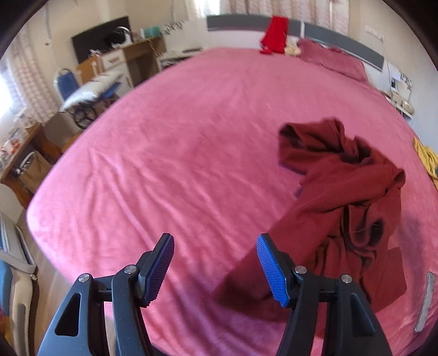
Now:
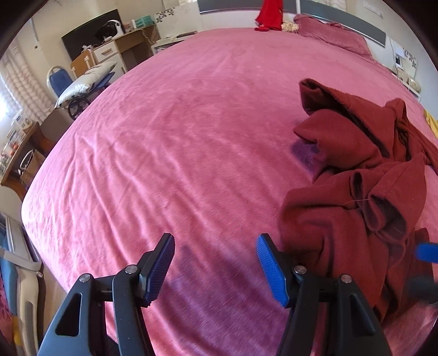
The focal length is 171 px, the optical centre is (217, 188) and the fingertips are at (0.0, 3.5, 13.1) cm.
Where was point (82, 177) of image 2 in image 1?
[109, 196]
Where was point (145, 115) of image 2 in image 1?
[170, 145]
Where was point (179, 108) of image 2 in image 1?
[204, 144]
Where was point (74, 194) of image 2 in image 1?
[101, 211]
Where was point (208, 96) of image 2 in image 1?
[228, 135]
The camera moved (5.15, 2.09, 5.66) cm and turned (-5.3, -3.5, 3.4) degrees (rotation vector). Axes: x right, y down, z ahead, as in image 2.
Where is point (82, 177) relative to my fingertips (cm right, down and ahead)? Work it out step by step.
Same point in image 1: (109, 196)
Lens distortion: too large to triangulate
Depth by eye ≈ 23.1 cm
Right of the camera ≈ -23.8 cm
Down from the camera ≈ -1.9 cm
From the fingertips = (right, down, depth) − fingertips = (-23.8, -1.9, 23.1) − (0.0, 3.5, 13.1) = (-23.8, -5.4, 10.0) cm
If I closed now, would that point be between the fingertips? no
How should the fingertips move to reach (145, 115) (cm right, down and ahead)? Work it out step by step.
Same point in image 1: (170, 145)
Lens distortion: too large to triangulate
Depth by eye ≈ 28.0 cm
Right of the camera ≈ -13.7 cm
Down from the camera ≈ -13.7 cm
From the fingertips = (right, down, depth) − fingertips = (-13.7, -13.7, 28.0) − (0.0, 3.5, 13.1) = (-13.7, -17.2, 14.9) cm
If I closed now, would that point be between the fingertips? no
